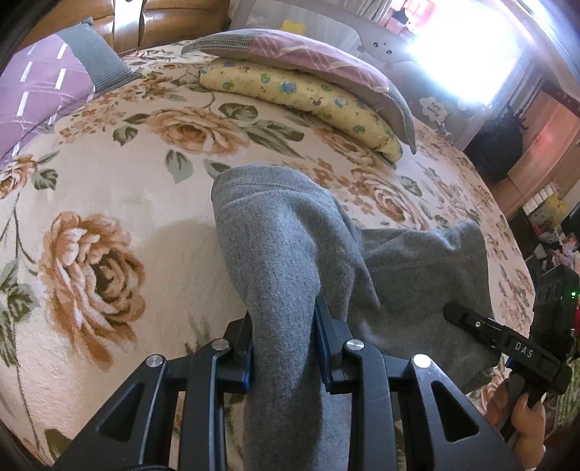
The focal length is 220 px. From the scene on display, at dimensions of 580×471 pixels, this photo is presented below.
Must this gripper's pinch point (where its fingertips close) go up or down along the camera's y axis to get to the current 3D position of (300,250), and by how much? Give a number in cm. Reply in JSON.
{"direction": "up", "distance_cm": 3.2}

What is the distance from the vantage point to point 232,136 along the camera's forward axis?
1.040ft

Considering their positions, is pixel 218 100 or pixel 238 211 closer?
pixel 238 211

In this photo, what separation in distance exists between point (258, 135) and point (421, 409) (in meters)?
0.387

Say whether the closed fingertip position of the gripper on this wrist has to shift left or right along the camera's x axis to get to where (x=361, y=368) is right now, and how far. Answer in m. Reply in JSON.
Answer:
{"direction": "right", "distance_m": 0.026}

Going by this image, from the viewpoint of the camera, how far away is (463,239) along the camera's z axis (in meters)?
0.168

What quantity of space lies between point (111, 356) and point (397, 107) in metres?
0.596

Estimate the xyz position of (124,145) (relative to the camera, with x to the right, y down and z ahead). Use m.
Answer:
(-0.236, -0.146, 0.237)

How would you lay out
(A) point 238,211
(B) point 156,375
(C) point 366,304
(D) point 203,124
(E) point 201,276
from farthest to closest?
(D) point 203,124 → (E) point 201,276 → (C) point 366,304 → (A) point 238,211 → (B) point 156,375

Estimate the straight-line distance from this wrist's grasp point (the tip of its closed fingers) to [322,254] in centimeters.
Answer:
3.7

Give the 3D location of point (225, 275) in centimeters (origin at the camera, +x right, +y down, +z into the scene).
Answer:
(-5.5, 2.7, 19.1)

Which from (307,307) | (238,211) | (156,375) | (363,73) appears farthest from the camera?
(363,73)

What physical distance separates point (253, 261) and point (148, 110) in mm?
398

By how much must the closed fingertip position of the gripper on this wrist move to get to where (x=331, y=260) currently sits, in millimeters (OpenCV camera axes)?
(27, -25, 6)

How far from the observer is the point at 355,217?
31.2cm

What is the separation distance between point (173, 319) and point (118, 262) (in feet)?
0.250

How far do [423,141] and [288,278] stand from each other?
1.032 m

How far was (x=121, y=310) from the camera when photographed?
0.139 meters

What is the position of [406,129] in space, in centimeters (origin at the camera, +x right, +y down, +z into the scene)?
(28.0, -27.2, 41.7)

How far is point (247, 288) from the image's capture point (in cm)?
10.5

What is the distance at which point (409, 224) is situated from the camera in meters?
0.352

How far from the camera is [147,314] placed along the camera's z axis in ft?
0.482

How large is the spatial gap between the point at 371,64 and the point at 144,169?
1528mm

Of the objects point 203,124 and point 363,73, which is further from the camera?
point 363,73

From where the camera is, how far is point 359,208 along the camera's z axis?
327mm

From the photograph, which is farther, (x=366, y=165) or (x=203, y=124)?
(x=366, y=165)

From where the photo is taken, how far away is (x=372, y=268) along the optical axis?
6.88 inches
